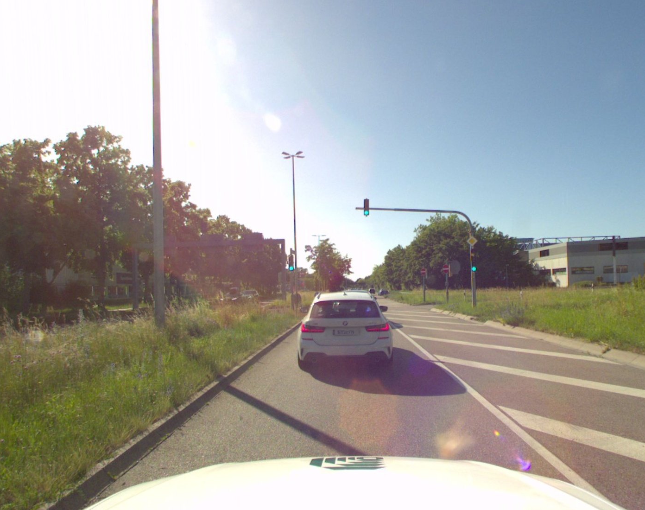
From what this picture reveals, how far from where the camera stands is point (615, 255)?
70819mm

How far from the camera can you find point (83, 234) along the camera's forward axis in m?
32.9

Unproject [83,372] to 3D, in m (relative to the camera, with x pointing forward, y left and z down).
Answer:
(6.28, 3.30, 1.62)

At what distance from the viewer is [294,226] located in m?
43.6

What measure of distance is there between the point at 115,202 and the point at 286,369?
39578mm

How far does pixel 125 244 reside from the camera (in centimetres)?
4478

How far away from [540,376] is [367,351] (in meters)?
2.93

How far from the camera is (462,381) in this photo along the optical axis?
695 centimetres

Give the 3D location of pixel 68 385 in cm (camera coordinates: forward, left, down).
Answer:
(555, 310, 159)

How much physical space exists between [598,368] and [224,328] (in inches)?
336

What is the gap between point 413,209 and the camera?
2327cm

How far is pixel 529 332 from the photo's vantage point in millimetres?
13746

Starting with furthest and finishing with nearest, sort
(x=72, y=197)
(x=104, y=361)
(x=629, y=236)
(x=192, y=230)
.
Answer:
(x=629, y=236), (x=192, y=230), (x=72, y=197), (x=104, y=361)

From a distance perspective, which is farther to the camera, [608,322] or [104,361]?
[608,322]

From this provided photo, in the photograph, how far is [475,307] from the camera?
22.4m

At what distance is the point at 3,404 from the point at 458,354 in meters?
8.25

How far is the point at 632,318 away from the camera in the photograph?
12409 millimetres

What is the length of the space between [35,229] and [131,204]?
13.3 meters

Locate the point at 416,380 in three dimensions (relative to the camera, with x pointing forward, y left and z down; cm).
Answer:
(717, -155, 203)

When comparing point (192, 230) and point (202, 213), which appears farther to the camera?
point (202, 213)

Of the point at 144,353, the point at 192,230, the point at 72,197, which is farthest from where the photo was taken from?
the point at 192,230

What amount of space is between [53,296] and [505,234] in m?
67.0

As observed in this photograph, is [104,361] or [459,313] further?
[459,313]
